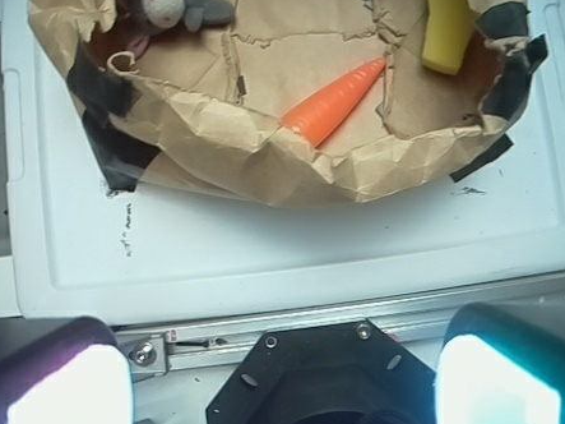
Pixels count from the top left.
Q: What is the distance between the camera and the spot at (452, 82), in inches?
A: Roughly 11.4 inches from the viewpoint.
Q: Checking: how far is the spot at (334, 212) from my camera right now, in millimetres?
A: Approximately 301 millimetres.
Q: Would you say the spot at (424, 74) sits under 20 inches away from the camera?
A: yes
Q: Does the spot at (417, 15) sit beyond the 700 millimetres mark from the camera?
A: no
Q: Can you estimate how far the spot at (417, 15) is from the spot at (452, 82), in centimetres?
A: Around 5.6 centimetres, point to point.
